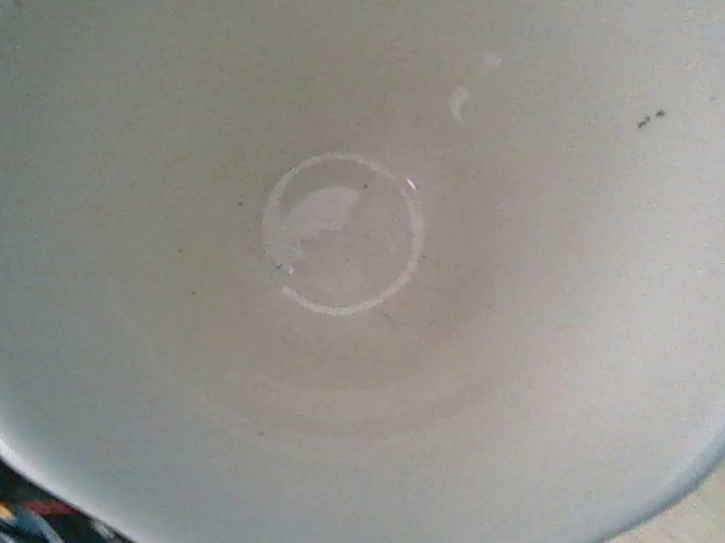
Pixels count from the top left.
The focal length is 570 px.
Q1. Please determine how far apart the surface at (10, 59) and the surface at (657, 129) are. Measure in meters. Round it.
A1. 0.08 m

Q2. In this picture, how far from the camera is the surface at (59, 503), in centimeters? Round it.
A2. 48 cm

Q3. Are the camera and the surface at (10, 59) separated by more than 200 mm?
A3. nope

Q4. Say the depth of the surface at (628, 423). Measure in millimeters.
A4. 58 mm

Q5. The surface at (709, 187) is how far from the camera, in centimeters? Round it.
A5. 7 cm

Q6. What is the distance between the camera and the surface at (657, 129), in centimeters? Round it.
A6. 7 cm

